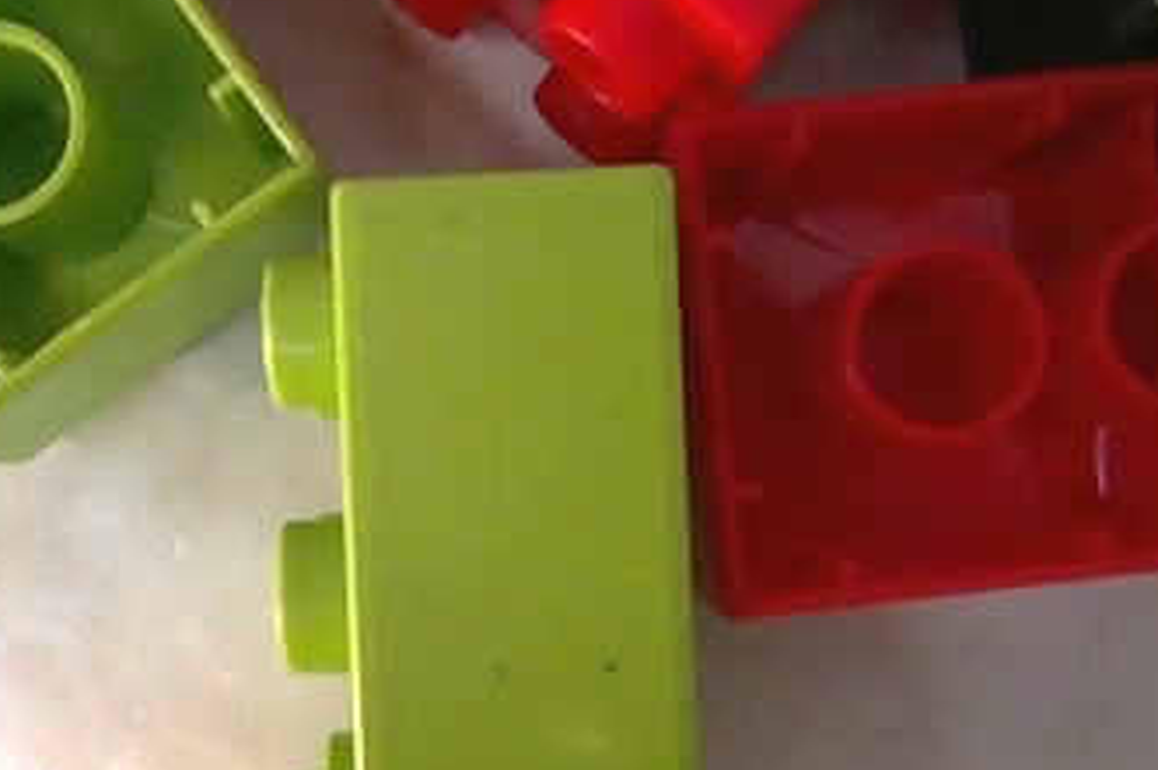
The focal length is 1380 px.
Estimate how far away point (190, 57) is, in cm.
10.4
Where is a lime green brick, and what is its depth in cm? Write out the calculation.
Pixel: (495, 316)
Endpoints: (354, 745), (693, 728)
Span in the image = sqrt((693 - 354)**2 + (745 - 728)**2) = 339 px
Real span ~ 1.9 cm
Distance = focal length * real span / span in the image = 1380 * 1.9 / 339 = 7.7 cm
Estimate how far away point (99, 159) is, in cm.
9.0
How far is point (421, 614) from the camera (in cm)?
7.6
